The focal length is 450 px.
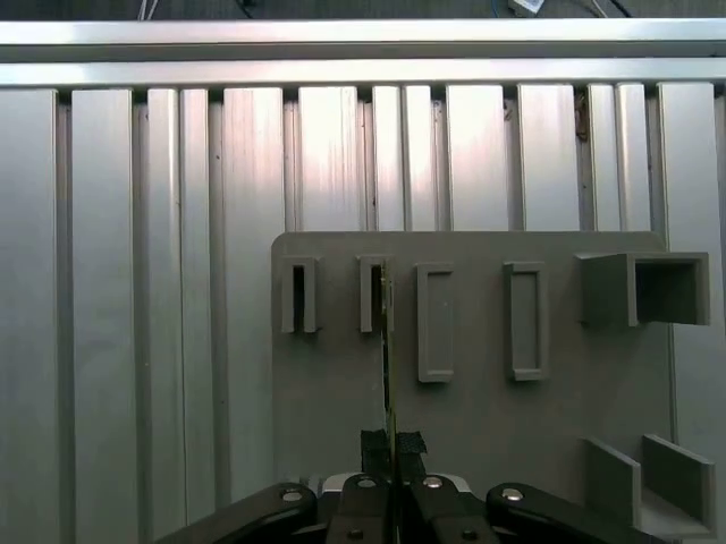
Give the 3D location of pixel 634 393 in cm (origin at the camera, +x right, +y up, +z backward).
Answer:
(14.4, -6.1, -23.4)

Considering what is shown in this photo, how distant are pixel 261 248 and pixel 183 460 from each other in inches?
4.62

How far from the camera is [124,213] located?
235 millimetres

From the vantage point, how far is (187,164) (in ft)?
0.780

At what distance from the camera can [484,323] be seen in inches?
9.10

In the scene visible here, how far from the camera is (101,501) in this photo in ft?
0.750

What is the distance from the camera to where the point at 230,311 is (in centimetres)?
23.4

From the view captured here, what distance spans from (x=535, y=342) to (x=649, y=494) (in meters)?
0.095

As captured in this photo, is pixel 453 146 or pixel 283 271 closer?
pixel 283 271

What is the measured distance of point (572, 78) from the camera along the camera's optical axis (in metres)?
0.245

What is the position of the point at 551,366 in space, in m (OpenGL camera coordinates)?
(0.099, -0.046, -0.232)

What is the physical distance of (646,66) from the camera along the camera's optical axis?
0.809 ft

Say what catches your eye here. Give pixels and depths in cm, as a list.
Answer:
- grey tray (511, 421): 23.1 cm

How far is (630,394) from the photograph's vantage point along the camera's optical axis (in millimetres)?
234

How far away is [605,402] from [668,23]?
212 millimetres

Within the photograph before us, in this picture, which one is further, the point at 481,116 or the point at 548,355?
the point at 481,116

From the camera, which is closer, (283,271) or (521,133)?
(283,271)

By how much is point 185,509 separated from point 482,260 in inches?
7.91
